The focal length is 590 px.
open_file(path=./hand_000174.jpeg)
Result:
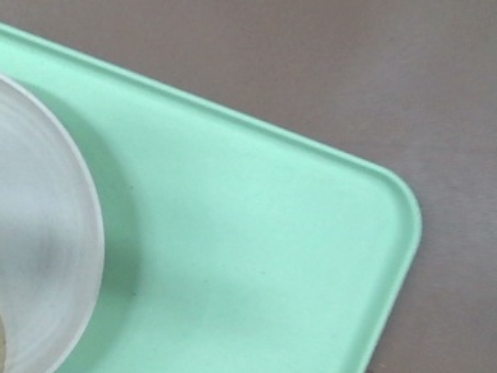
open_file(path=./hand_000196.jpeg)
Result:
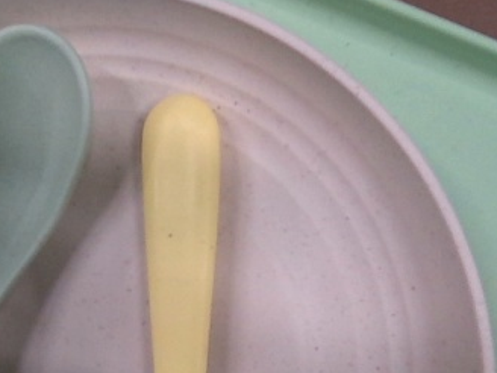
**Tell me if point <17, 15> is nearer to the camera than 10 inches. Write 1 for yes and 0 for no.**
1

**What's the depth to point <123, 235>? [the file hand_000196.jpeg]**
That's 6.2 inches.

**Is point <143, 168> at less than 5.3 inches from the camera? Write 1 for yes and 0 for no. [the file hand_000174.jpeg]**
0

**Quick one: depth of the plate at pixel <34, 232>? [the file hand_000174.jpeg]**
I'd estimate 12.8 inches.

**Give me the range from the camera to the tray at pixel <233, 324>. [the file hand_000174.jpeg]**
Looks like 12.9 inches.

